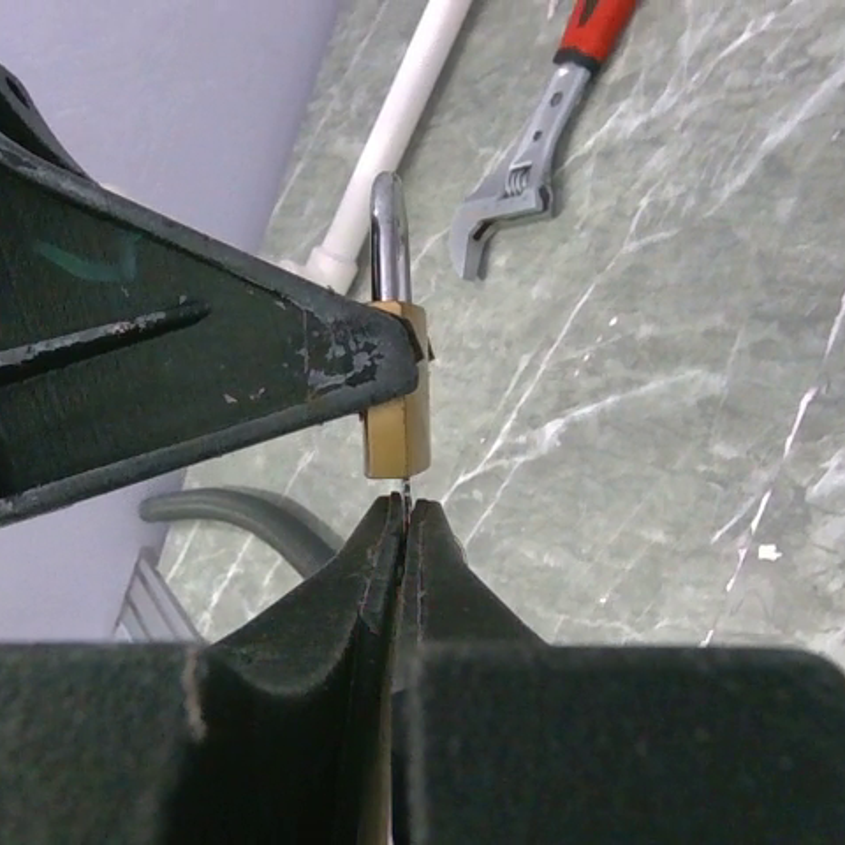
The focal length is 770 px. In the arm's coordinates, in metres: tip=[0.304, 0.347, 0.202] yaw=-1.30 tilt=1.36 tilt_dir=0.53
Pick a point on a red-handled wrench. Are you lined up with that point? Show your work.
Red-handled wrench: pixel (509, 198)
Where the gripper would land if it went straight down: (408, 514)
Gap right in the picture: about -0.117 m (measured parallel to the ground, though from here the point appears right of the landing spot)
Gap up in the picture: about 0.220 m
Picture right, in the arm's axes = (cos(yaw), sin(yaw)) = (cos(-1.30), sin(-1.30)) = (0.267, -0.964)
Picture up, in the arm's axes = (-sin(yaw), cos(yaw)) = (0.964, 0.267)
Move = gap right * picture right + gap up * picture up = -0.117 * (0.267, -0.964) + 0.220 * (0.964, 0.267) = (0.181, 0.172) m
New position = tip + move = (0.304, 0.347) + (0.181, 0.172) = (0.485, 0.519) m
Distance to move = sqrt(0.181^2 + 0.172^2) = 0.250 m
Lined up (within 0.02 m)? 0.250 >= 0.02, so no
